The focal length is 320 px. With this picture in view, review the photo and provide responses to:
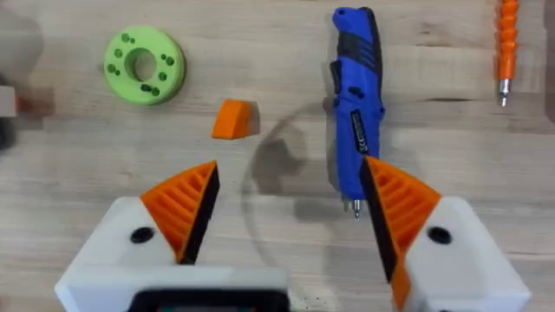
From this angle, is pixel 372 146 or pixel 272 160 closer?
pixel 372 146

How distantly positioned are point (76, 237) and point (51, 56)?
0.739 ft

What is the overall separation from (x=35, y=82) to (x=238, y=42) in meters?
0.255

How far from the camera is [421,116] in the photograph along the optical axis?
36.2 centimetres

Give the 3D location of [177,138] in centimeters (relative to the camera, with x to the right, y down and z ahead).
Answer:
(-12.5, -1.6, 38.2)

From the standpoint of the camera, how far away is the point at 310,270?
0.385 metres

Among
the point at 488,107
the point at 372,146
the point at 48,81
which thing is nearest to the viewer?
the point at 372,146

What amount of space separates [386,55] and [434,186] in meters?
0.162

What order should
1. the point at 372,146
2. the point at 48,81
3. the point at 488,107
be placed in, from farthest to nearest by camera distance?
the point at 48,81 → the point at 488,107 → the point at 372,146

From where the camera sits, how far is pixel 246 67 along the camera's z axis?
371 mm

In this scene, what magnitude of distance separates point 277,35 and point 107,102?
0.219 metres

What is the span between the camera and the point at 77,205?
1.303ft

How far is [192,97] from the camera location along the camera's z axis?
37.7 centimetres

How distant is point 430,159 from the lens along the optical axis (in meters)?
0.365

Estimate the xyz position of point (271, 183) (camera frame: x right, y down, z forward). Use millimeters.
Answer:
(-11, 38, 379)

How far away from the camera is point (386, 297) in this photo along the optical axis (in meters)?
0.381

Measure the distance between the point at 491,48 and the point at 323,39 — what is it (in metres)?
0.186

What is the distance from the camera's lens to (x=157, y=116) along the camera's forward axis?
0.382 m

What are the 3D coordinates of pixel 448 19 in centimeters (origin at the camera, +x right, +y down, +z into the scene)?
(18.7, -14.7, 35.3)

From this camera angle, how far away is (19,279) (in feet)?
1.347

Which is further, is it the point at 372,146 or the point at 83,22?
the point at 83,22

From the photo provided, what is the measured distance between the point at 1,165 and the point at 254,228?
0.329m
